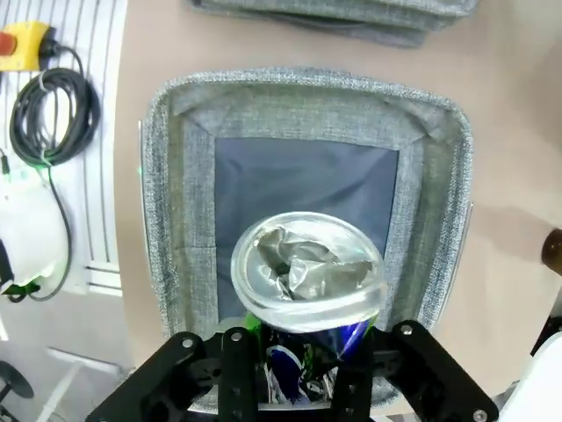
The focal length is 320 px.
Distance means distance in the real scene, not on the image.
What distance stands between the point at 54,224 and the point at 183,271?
10.31 inches

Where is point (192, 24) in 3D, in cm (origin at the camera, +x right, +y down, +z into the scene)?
(-7.9, -17.1, 23.8)

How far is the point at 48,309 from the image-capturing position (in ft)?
4.105

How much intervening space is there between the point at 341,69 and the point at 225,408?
0.864 ft

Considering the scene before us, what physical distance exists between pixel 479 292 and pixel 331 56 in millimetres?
313

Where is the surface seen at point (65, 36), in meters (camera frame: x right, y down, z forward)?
(-0.323, -0.271, 0.340)

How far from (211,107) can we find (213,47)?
0.196 ft

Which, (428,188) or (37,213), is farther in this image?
(37,213)

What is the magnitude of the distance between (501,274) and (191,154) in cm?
37.5

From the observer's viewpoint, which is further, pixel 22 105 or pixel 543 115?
pixel 22 105

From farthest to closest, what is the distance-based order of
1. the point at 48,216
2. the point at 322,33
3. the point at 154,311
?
the point at 48,216 → the point at 154,311 → the point at 322,33

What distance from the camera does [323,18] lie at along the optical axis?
0.235 m

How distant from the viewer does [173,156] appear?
0.789ft

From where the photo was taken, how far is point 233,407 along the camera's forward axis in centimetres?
7.7

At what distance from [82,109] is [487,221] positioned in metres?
0.525

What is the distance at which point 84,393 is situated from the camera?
1425 mm

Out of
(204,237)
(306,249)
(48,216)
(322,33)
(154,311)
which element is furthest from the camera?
(48,216)

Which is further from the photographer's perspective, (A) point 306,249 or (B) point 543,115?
(B) point 543,115

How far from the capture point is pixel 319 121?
255 mm

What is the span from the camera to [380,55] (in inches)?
9.85

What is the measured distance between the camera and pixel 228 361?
95 mm

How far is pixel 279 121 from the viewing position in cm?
25.6

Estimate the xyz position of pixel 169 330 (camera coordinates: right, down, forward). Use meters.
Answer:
(-0.091, 0.092, 0.238)
